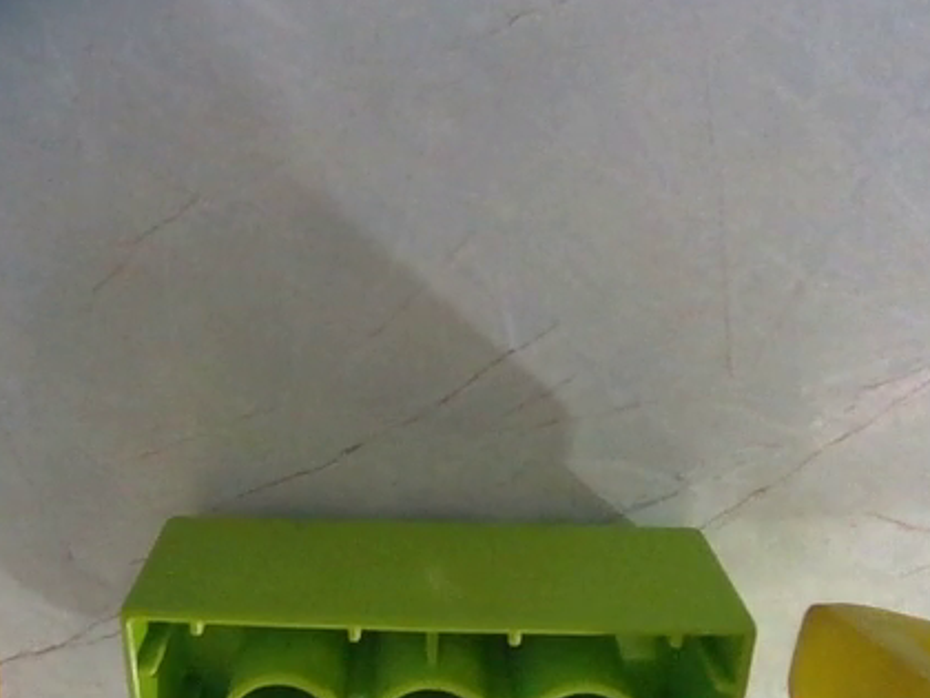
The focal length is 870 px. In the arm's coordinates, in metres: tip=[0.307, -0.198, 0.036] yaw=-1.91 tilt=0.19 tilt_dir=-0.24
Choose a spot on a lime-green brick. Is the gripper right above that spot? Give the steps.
Lime-green brick: at (437, 579)
Spot straight below the gripper: (391, 655)
Gap right in the picture ≈ 0.006 m
Gap up in the picture ≈ 0.007 m
Picture right, in the arm's axes = (cos(yaw), sin(yaw)) = (cos(-1.91), sin(-1.91)) = (-0.333, -0.943)
Picture up, in the arm's axes = (-sin(yaw), cos(yaw)) = (0.943, -0.333)
Move = gap right · picture right + gap up · picture up = 0.006 · (-0.333, -0.943) + 0.007 · (0.943, -0.333) = (0.005, -0.008) m
Goal = tip + move = (0.307, -0.198) + (0.005, -0.008) = (0.312, -0.206) m
Distance to move = √(0.005² + (-0.008)²) = 0.009 m
Lined up (within 0.02 m)? 0.009 < 0.02, so yes
